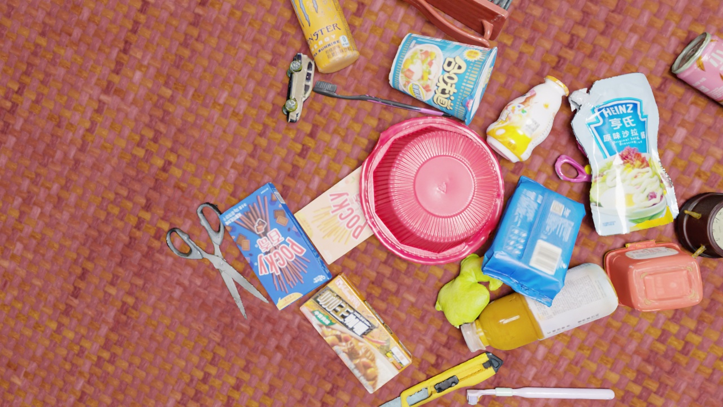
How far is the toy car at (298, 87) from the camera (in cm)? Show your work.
Opposite edges: (303, 53), (295, 122)
Real size ≈ 9.2 cm
Size in the image = √((303 − 295)² + (122 − 53)²) = 69 px
Focal length ≈ 520 px
Distance from the camera = focal length × real size ÷ size in the image = 520 × 9.2 ÷ 69 = 69.3 cm
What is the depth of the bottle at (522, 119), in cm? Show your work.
Opposite edges: (560, 80), (499, 154)
Real size ≈ 11.8 cm
Size in the image = √((560 − 499)² + (154 − 80)²) = 96 px
Distance from the camera = focal length × real size ÷ size in the image = 520 × 11.8 ÷ 96 = 63.9 cm
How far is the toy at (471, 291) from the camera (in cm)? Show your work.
Opposite edges: (483, 257), (442, 311)
Real size ≈ 8.7 cm
Size in the image = √((483 − 442)² + (311 − 257)²) = 68 px
Distance from the camera = focal length × real size ÷ size in the image = 520 × 8.7 ÷ 68 = 66.5 cm
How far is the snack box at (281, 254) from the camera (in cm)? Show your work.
Opposite edges: (244, 198), (306, 294)
Real size ≈ 15.8 cm
Size in the image = √((306 − 244)² + (294 − 198)²) = 114 px
Distance from the camera = focal length × real size ÷ size in the image = 520 × 15.8 ÷ 114 = 72.1 cm
